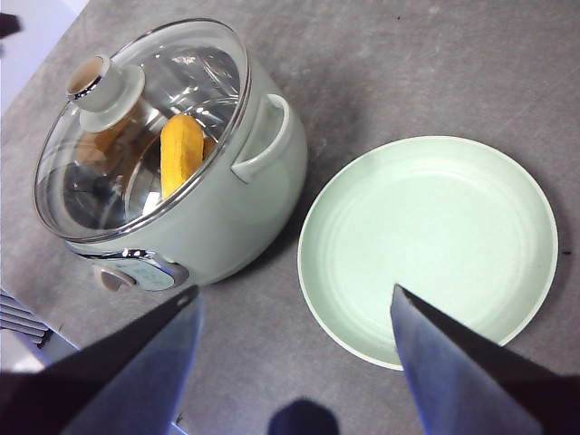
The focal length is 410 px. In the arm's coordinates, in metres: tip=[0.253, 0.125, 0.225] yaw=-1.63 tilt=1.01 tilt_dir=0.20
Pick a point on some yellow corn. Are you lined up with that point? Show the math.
Yellow corn: pixel (179, 149)
Spot straight below the gripper: (404, 404)
Error right in the image ≈ -0.175 m
Error up in the image ≈ 0.229 m
Image right, in the arm's axes = (cos(yaw), sin(yaw)) = (cos(-1.63), sin(-1.63)) = (-0.059, -0.998)
Image up, in the arm's axes = (-sin(yaw), cos(yaw)) = (0.998, -0.059)
Move = error right × image right + error up × image up = -0.175 × (-0.059, -0.998) + 0.229 × (0.998, -0.059) = (0.239, 0.161) m
Goal = tip + move = (0.253, 0.125) + (0.239, 0.161) = (0.492, 0.286) m
Distance to move = √(0.239² + 0.161²) = 0.288 m
Lined up (within 0.02 m)? 0.288 ≥ 0.02, so no
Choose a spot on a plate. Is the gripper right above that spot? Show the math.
Plate: pixel (426, 245)
Spot straight below the gripper: (404, 404)
Error right in the image ≈ 0.037 m
Error up in the image ≈ 0.117 m
Image right, in the arm's axes = (cos(yaw), sin(yaw)) = (cos(-1.63), sin(-1.63)) = (-0.059, -0.998)
Image up, in the arm's axes = (-sin(yaw), cos(yaw)) = (0.998, -0.059)
Move = error right × image right + error up × image up = 0.037 × (-0.059, -0.998) + 0.117 × (0.998, -0.059) = (0.115, -0.044) m
Goal = tip + move = (0.253, 0.125) + (0.115, -0.044) = (0.368, 0.081) m
Distance to move = √(0.115² + (-0.044)²) = 0.123 m
Lined up (within 0.02 m)? 0.123 ≥ 0.02, so no
